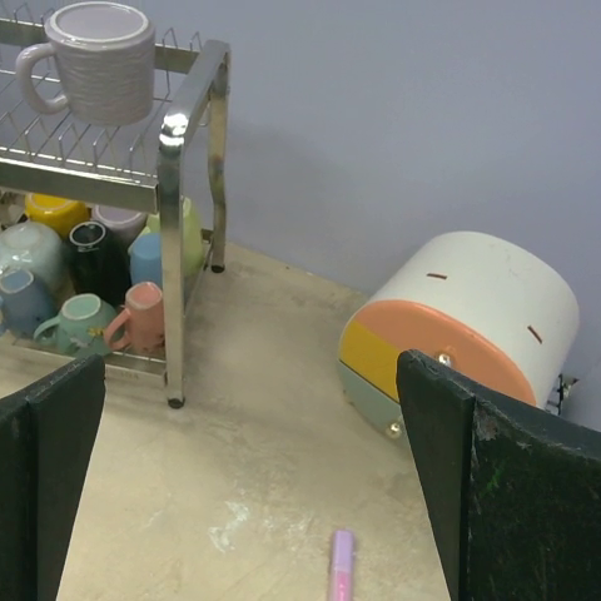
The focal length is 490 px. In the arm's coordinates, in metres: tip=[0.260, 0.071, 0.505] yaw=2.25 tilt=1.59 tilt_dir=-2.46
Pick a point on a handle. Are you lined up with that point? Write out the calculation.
Handle: at (35, 53)
Where the gripper would land, going straight down: below the image
Error right in the image ≈ -0.195 m
Error up in the image ≈ 0.380 m
Image right, in the arm's axes = (cos(yaw), sin(yaw)) = (cos(2.25), sin(2.25)) = (-0.628, 0.778)
Image up, in the arm's axes = (-sin(yaw), cos(yaw)) = (-0.778, -0.628)
Move = error right · image right + error up · image up = -0.195 · (-0.628, 0.778) + 0.380 · (-0.778, -0.628) = (-0.173, -0.390) m
New position = tip + move = (0.260, 0.071) + (-0.173, -0.390) = (0.087, -0.319) m
Length of the move = √((-0.173)² + (-0.390)²) = 0.427 m
Lined up (within 0.02 m)? 0.427 ≥ 0.02, so no
